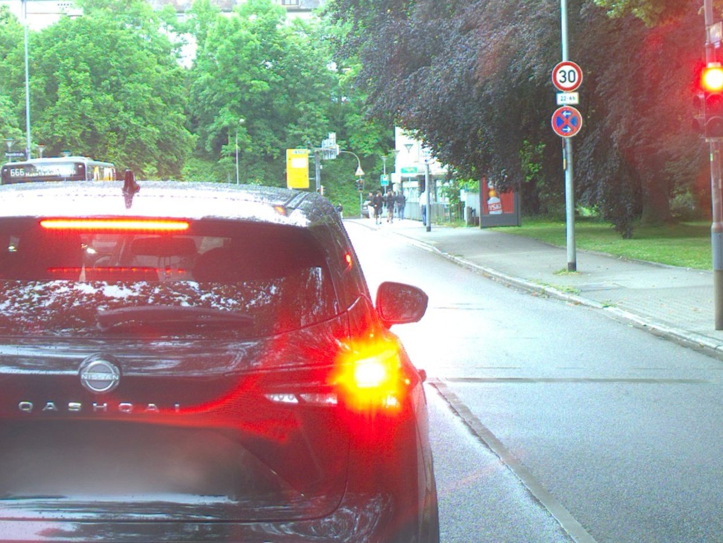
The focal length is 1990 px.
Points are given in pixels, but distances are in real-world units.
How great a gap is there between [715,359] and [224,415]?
51.9ft

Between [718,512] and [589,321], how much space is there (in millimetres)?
15620

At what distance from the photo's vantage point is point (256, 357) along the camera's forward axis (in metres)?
5.21

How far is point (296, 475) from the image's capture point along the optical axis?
5116 mm

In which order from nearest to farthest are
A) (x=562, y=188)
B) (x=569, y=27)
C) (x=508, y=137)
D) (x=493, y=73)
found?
1. (x=569, y=27)
2. (x=493, y=73)
3. (x=508, y=137)
4. (x=562, y=188)

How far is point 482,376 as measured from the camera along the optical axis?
727 inches

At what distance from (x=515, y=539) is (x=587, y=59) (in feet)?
128

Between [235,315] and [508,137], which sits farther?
[508,137]

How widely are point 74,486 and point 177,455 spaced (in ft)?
0.92

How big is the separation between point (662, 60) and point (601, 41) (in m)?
8.10

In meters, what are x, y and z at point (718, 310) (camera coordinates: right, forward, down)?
(4.82, 27.17, 0.52)

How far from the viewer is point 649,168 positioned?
5557 centimetres

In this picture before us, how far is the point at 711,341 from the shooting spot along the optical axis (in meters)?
22.6

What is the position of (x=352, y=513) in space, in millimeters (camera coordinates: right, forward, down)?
(-23, 5104, 612)

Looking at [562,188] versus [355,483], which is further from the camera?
[562,188]

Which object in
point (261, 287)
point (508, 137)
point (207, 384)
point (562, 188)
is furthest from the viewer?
point (562, 188)

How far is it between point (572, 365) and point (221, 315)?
14776 mm

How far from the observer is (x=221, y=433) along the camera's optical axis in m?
5.16

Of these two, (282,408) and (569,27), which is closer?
(282,408)

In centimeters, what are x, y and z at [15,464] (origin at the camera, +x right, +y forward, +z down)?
(-89, 512, 49)

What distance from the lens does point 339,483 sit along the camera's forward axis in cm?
519

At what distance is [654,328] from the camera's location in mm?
24749

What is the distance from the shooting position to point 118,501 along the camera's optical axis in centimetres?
508
